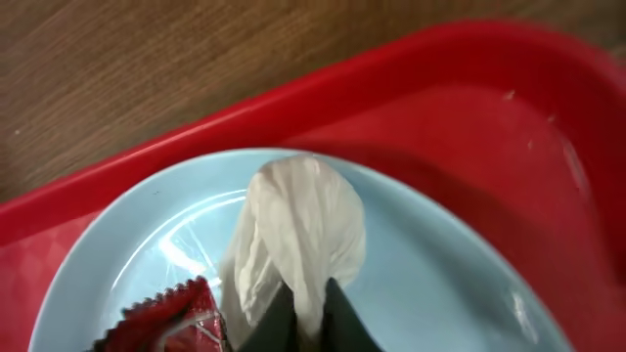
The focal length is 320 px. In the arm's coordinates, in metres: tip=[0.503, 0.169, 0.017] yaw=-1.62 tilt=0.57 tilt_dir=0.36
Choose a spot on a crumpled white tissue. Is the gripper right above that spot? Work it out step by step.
Crumpled white tissue: at (297, 230)
Spot straight below the gripper: (323, 277)
Offset right in the image ≈ -0.001 m
Offset up in the image ≈ 0.019 m
Image right, in the arm's axes = (cos(yaw), sin(yaw)) = (cos(-1.62), sin(-1.62)) = (-0.049, -0.999)
Image up, in the arm's axes = (-sin(yaw), cos(yaw)) = (0.999, -0.049)
Move = offset right × image right + offset up × image up = -0.001 × (-0.049, -0.999) + 0.019 × (0.999, -0.049) = (0.019, 0.000) m
Target = tip + move = (0.503, 0.169) + (0.019, 0.000) = (0.522, 0.169) m
Distance to move = √(0.019² + 0.000²) = 0.019 m
Lined up (within 0.02 m)? 0.019 < 0.02, so yes
